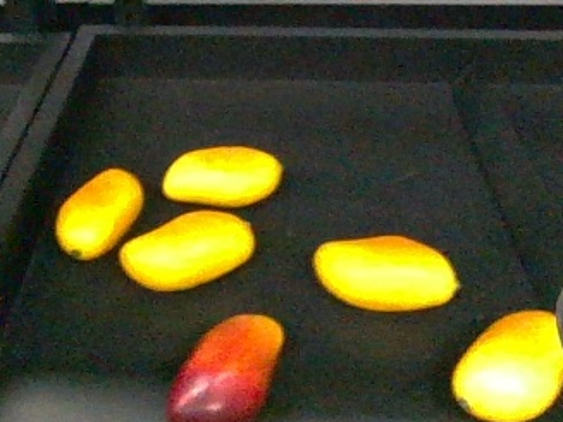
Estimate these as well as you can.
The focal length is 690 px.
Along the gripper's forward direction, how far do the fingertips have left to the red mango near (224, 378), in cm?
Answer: Around 27.5cm to go.
